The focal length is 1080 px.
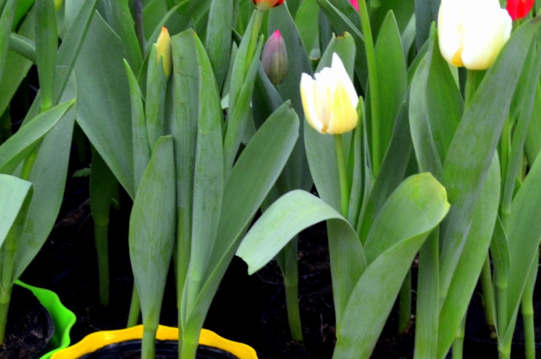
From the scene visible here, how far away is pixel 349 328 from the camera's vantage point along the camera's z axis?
674 mm

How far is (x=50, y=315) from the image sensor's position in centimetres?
87

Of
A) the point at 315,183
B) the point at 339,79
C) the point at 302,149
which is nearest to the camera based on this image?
the point at 339,79

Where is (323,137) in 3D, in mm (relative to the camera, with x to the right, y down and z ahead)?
(35, -28, 715)

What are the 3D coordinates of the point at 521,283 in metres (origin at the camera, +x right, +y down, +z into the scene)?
(0.18, 0.07, 0.76)

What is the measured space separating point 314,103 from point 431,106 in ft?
0.36

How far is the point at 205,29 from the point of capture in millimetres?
901

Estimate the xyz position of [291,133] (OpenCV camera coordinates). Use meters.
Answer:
(0.01, -0.03, 0.69)

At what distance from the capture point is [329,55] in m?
0.73

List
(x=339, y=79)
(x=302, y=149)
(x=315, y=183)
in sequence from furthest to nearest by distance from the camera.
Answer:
(x=302, y=149), (x=315, y=183), (x=339, y=79)

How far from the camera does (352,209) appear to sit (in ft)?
2.31

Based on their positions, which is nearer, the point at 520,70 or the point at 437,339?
the point at 520,70

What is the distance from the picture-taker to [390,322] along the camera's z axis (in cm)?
96

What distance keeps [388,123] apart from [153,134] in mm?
159

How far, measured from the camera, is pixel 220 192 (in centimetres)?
71

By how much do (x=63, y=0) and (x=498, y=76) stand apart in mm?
347

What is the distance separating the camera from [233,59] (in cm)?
76

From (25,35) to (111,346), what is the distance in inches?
11.4

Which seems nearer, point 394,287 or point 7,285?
point 394,287

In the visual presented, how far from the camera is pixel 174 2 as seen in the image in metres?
0.97

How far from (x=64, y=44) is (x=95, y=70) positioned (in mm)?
54

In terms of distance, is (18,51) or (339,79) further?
(18,51)

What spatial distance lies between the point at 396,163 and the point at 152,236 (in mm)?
174
